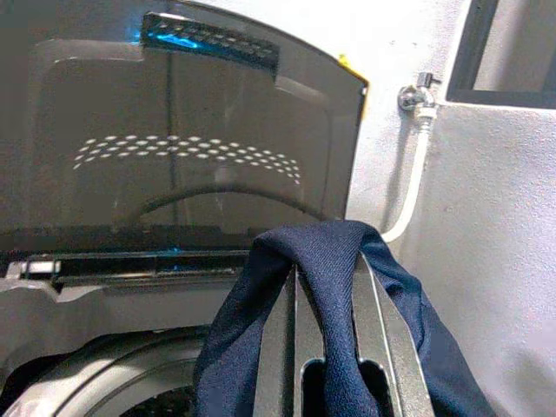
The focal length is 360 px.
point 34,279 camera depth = 14 inches.
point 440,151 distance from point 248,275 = 30 inches.
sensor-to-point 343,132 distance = 19 inches.
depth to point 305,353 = 3 inches.
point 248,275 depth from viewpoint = 4 inches.
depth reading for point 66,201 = 15 inches.
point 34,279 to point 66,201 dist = 3 inches.
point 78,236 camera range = 16 inches.
